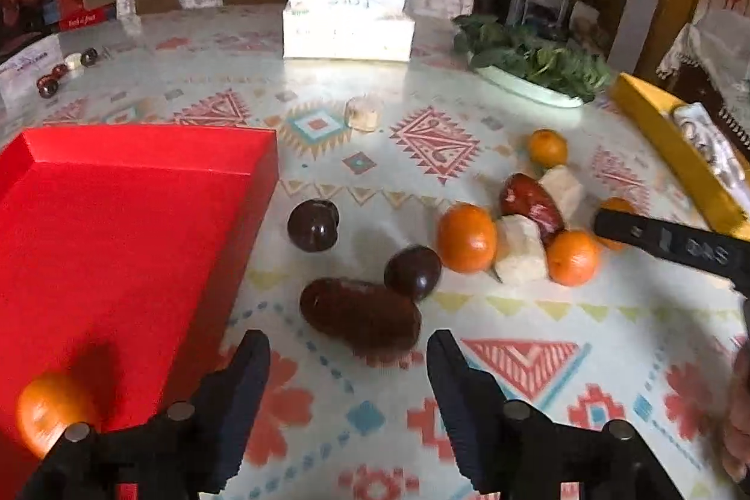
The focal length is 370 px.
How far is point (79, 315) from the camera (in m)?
0.14
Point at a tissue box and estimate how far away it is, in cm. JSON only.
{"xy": [311, 32], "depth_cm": 32.8}
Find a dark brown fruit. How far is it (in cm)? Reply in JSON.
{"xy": [411, 274], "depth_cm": 15.3}
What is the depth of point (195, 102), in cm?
28.5
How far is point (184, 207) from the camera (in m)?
0.20
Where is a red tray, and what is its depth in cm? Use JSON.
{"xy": [97, 252], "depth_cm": 17.1}
